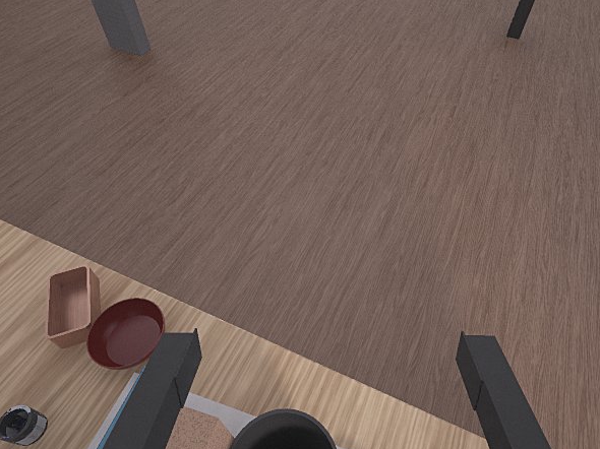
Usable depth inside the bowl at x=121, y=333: 0.024 meters
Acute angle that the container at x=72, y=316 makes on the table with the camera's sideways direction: 71 deg
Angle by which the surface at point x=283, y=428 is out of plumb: 8 deg
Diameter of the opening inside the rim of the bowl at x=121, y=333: 0.079 meters
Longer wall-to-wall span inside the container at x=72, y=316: 0.082 meters
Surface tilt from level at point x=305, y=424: 82 deg
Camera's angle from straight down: 38 deg
